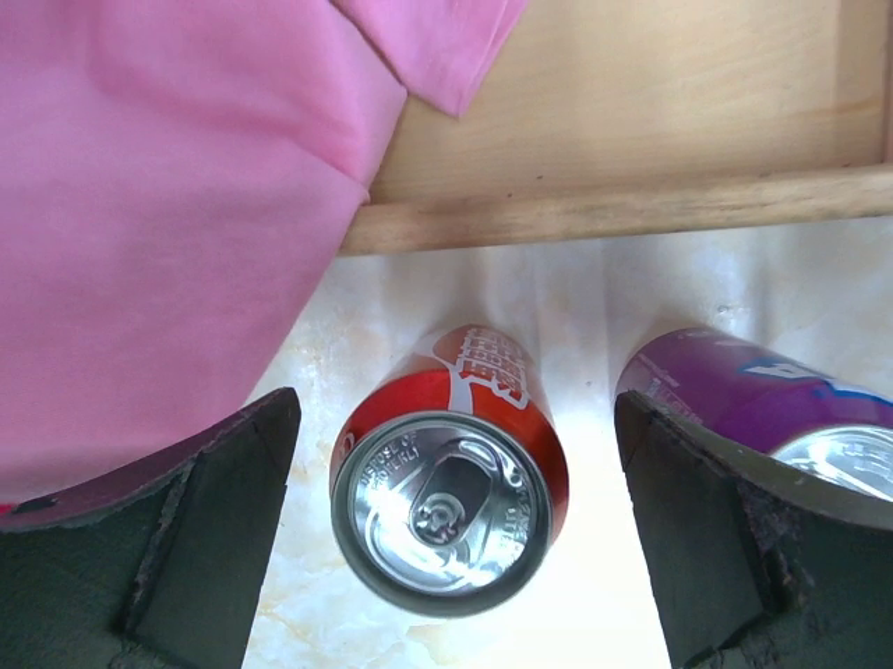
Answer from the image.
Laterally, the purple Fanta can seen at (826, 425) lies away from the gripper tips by 8.5 cm to the right.
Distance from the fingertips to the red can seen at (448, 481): 2.4 cm.
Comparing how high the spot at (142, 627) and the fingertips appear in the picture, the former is lower.
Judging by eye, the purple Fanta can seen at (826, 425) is 12.4 cm from the camera.
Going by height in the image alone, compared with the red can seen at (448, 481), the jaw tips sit higher.
